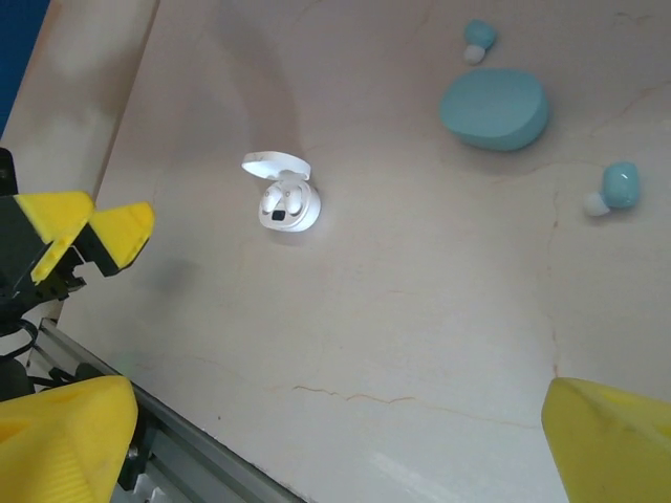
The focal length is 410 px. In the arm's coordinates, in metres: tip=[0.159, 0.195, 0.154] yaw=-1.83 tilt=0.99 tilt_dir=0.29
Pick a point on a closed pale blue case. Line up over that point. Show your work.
Closed pale blue case: at (495, 108)
Spot straight below the gripper: (520, 396)
Gap right in the picture ≈ 0.013 m, after correcting for the viewing angle (in raw pixels, the point is left of the landing spot)
Gap up in the picture ≈ 0.147 m
Picture right, in the arm's axes = (cos(yaw), sin(yaw)) = (cos(-1.83), sin(-1.83)) = (-0.256, -0.967)
Picture up, in the arm's axes = (-sin(yaw), cos(yaw)) = (0.967, -0.256)
Move = gap right · picture right + gap up · picture up = 0.013 · (-0.256, -0.967) + 0.147 · (0.967, -0.256) = (0.139, -0.050) m
Goal = tip + move = (0.159, 0.195) + (0.139, -0.050) = (0.298, 0.145) m
Distance to move = √(0.139² + (-0.050)²) = 0.148 m
Lined up to begin with (within 0.02 m)? 0.148 ≥ 0.02, so no
